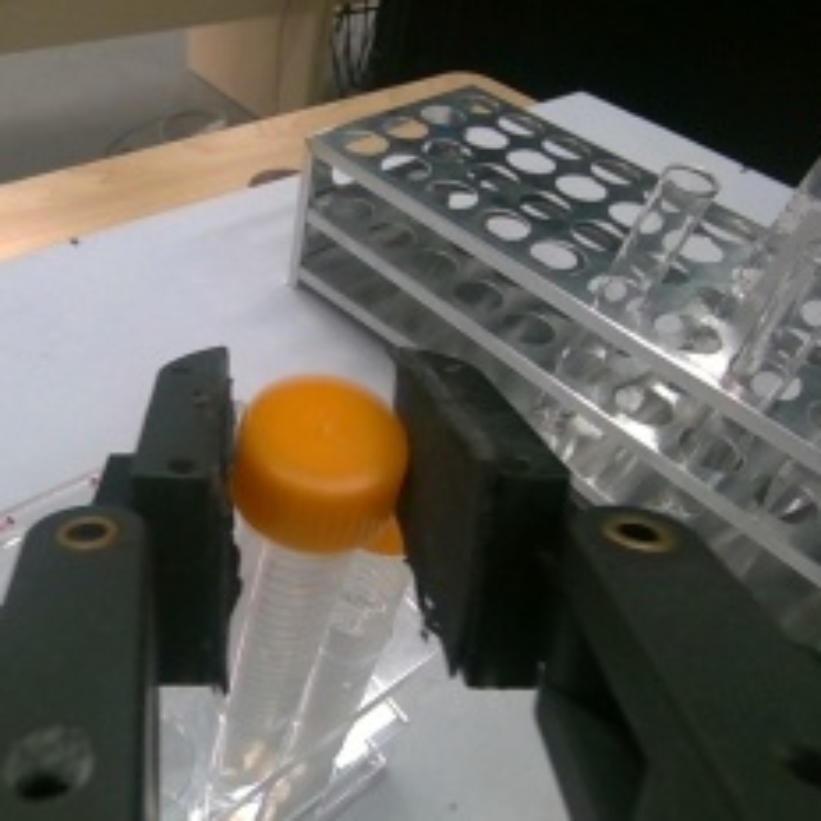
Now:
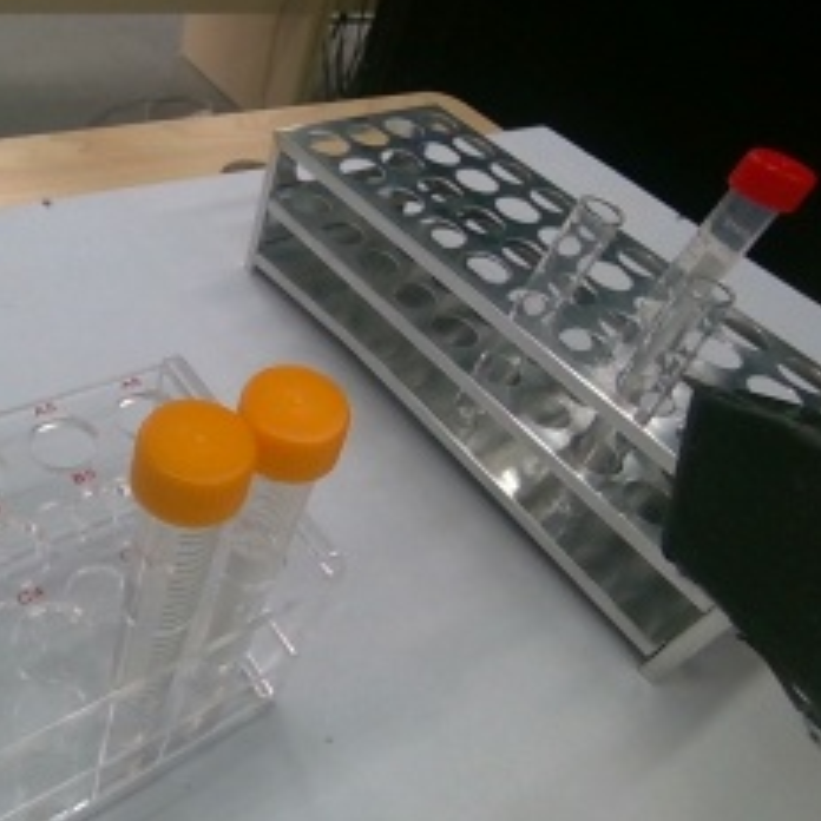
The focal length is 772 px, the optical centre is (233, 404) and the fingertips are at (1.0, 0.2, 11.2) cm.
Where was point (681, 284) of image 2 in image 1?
[792, 251]
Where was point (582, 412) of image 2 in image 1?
[687, 403]
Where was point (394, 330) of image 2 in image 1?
[457, 332]
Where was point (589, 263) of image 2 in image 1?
[680, 240]
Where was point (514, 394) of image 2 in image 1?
[605, 390]
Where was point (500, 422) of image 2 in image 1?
[592, 423]
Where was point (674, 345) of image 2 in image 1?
[785, 318]
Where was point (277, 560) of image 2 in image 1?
[382, 632]
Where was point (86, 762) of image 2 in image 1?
out of view
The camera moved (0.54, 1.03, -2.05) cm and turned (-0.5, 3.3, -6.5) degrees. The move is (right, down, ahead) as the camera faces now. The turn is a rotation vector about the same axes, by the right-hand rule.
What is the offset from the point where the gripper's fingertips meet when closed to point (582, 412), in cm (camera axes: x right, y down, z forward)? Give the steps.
Match in image 1: (687, 403)
Lens distortion: small
Corrected for the turn = (687, 403) rotated by (0.5, -3.3, 6.5) degrees = (627, 444)
Shift in x = 627 − 582 = 45 px
Pixels from centre = 627 − 233 = 394 px
Depth = (focal length × move right − pixels from centre × move ahead) ÷ shift = (772 × 0.54 − 394 × (-2.05)) ÷ 45 = (416.88 − (-807.7)) ÷ 45 = 1224.58 ÷ 45 = 27.2 cm
Right of the camera = (x − centre x) × depth ÷ focal length = (582 − 233) × 27.2 ÷ 772 = 12.3 cm
Down from the camera = (y − centre y) × depth ÷ focal length = (412 − 404) × 27.2 ÷ 772 = 0.3 cm
Offset = (right, down, depth) − fingertips = (12.3, 0.3, 27.2) − (1.0, 0.2, 11.2) = (11.3, 0.1, 16.0) cm
Is that point where the fingertips would close? no
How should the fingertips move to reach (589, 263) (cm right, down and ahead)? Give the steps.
Match in image 1: (680, 240)
Lens distortion: small
Corrected for the turn = (680, 240) rotated by (0.5, -3.3, 6.5) degrees = (639, 286)
Shift in x = 639 − 589 = 50 px
Pixels from centre = 639 − 233 = 406 px
Depth = (focal length × move right − pixels from centre × move ahead) ÷ shift = (772 × 0.54 − 406 × (-2.05)) ÷ 50 = (416.88 − (-832.3)) ÷ 50 = 1249.18 ÷ 50 = 25.0 cm
Right of the camera = (x − centre x) × depth ÷ focal length = (589 − 233) × 25.0 ÷ 772 = 11.5 cm
Down from the camera = (y − centre y) × depth ÷ focal length = (263 − 404) × 25.0 ÷ 772 = -4.6 cm
Offset = (right, down, depth) − fingertips = (11.5, -4.6, 25.0) − (1.0, 0.2, 11.2) = (10.5, -4.8, 13.8) cm
Is that point where the fingertips would close? no
